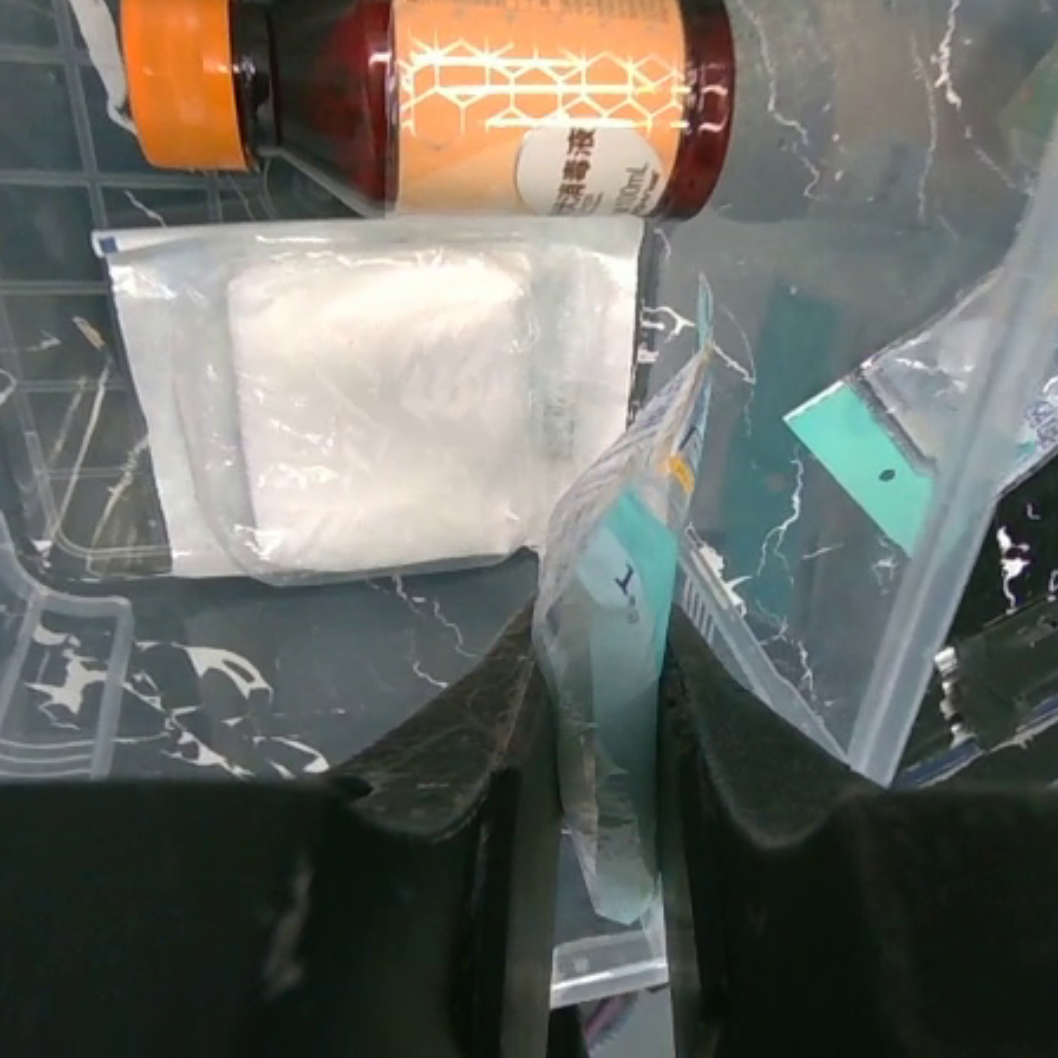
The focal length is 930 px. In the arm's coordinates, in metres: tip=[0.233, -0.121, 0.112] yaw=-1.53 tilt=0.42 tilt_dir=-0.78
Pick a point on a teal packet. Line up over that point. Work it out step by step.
Teal packet: at (608, 567)
Where the gripper would land: (507, 395)
Offset right in the image ≈ -0.010 m, after correcting for the viewing angle (in raw pixels, the point is right of the landing spot)
Offset up in the image ≈ 0.037 m, after correcting for the viewing angle (in raw pixels, the point is below the landing spot)
Image right, in the arm's axes = (cos(yaw), sin(yaw)) = (cos(-1.53), sin(-1.53)) = (0.041, -0.999)
Image up, in the arm's axes = (-sin(yaw), cos(yaw)) = (0.999, 0.041)
Move = offset right · image right + offset up · image up = -0.010 · (0.041, -0.999) + 0.037 · (0.999, 0.041) = (0.037, 0.012) m
New position = tip + move = (0.233, -0.121) + (0.037, 0.012) = (0.270, -0.109) m
Distance to move = √(0.037² + 0.012²) = 0.039 m
Lined up already (within 0.02 m)? 0.039 ≥ 0.02, so no
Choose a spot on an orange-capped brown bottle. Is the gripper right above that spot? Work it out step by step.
Orange-capped brown bottle: at (426, 79)
Where the gripper would land: (507, 395)
Offset right in the image ≈ -0.014 m
Offset up in the image ≈ 0.073 m
Image right, in the arm's axes = (cos(yaw), sin(yaw)) = (cos(-1.53), sin(-1.53)) = (0.041, -0.999)
Image up, in the arm's axes = (-sin(yaw), cos(yaw)) = (0.999, 0.041)
Move = offset right · image right + offset up · image up = -0.014 · (0.041, -0.999) + 0.073 · (0.999, 0.041) = (0.072, 0.017) m
New position = tip + move = (0.233, -0.121) + (0.072, 0.017) = (0.305, -0.104) m
Distance to move = √(0.072² + 0.017²) = 0.074 m
Lined up (within 0.02 m)? 0.074 ≥ 0.02, so no
